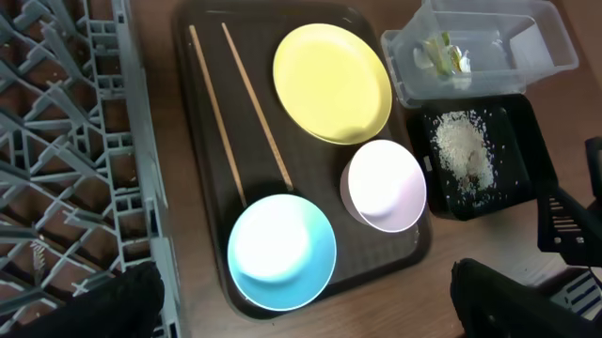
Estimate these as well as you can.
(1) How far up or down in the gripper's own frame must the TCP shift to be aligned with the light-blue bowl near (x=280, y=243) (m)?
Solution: Move 0.169 metres down.
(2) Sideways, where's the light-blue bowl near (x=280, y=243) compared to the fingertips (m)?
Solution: Looks like 0.027 metres left.
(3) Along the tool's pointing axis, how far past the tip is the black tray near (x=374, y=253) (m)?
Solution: Still 0.251 metres.
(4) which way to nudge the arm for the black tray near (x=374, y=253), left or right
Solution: Right, as far as I can tell.
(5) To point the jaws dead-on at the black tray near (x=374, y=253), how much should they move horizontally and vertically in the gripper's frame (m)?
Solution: Shift 0.097 metres right and 0.212 metres down.
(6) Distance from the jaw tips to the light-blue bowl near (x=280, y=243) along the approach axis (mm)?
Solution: Approximately 219 millimetres.
